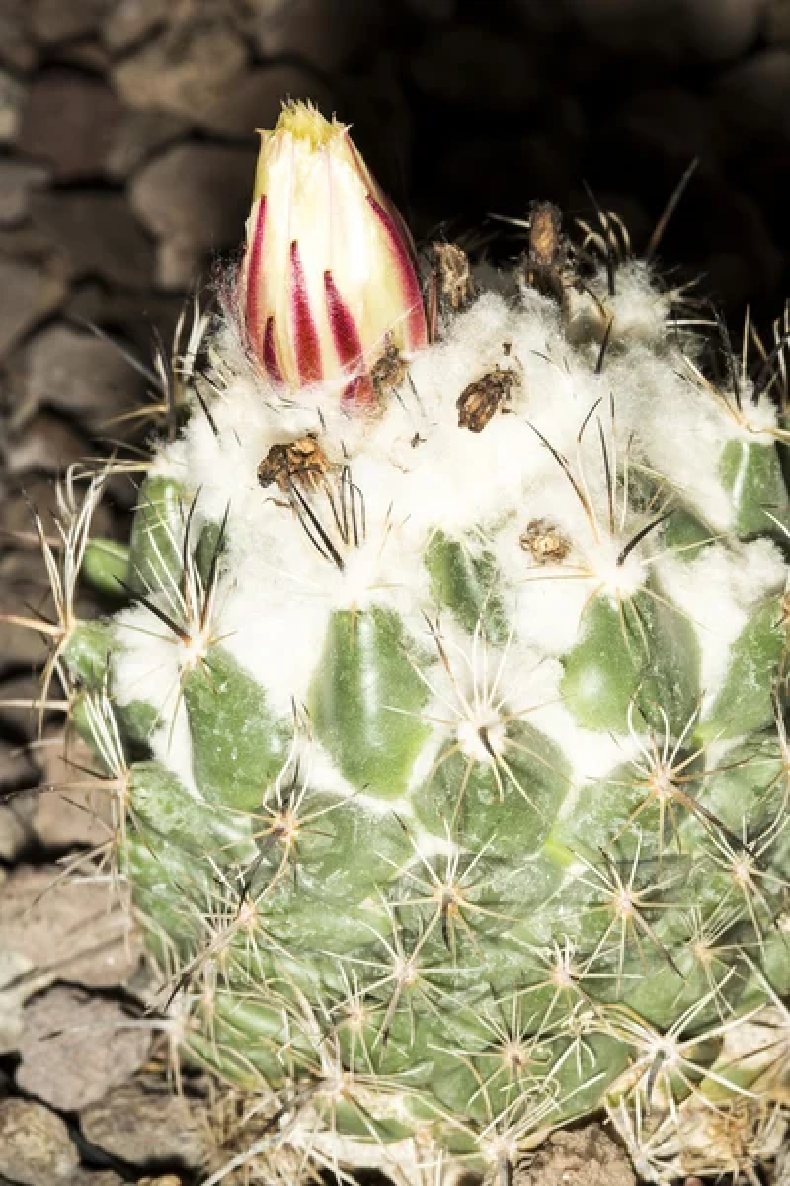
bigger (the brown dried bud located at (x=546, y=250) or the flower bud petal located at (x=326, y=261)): flower bud petal
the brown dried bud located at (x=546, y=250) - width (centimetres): 0.4
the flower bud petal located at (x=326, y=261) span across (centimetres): 1.7
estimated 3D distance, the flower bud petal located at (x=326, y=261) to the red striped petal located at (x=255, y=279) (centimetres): 0.8
